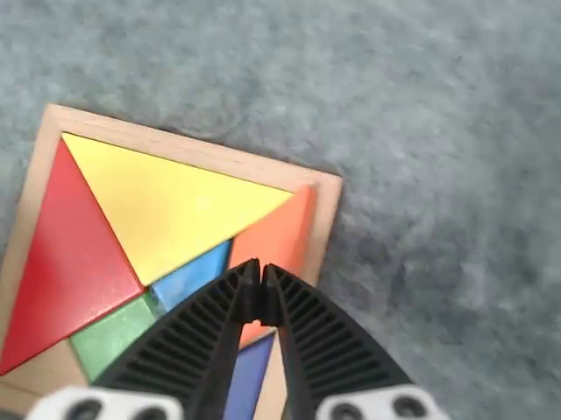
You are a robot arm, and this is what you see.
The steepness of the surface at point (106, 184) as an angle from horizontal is 1°.
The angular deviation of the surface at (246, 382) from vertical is 88°.
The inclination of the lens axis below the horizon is 82°.
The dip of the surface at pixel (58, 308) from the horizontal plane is 1°.
